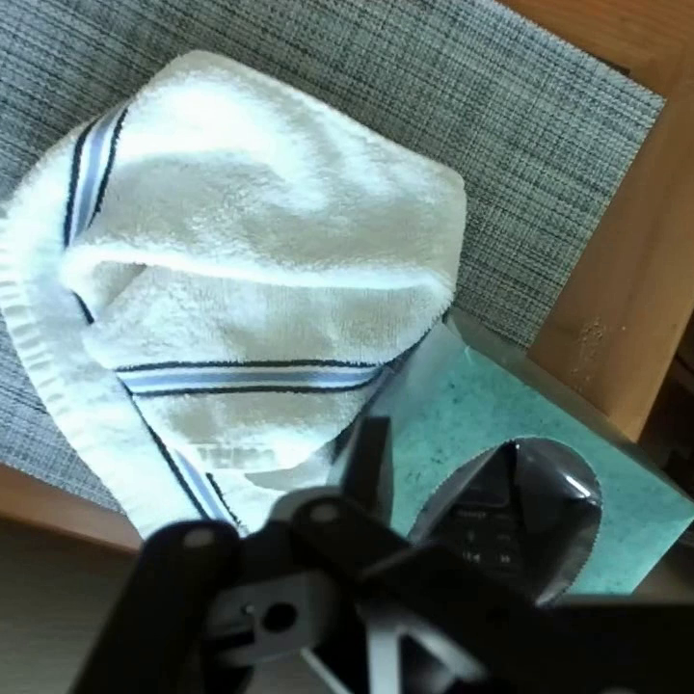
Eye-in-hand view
Does dragging the towel seen at 226,237 rightward take it away from the middle of the image?
[A] yes [B] no

[B] no

Which side should I shove the teal box seen at 470,398 from, left or right, so it slides out of the frame across the closer side edge?
[A] right [B] left

[B] left

Trimming one side off the image so that the part of the teal box seen at 470,398 is cut out, which side goes, the right or left?
[A] right [B] left

[A] right

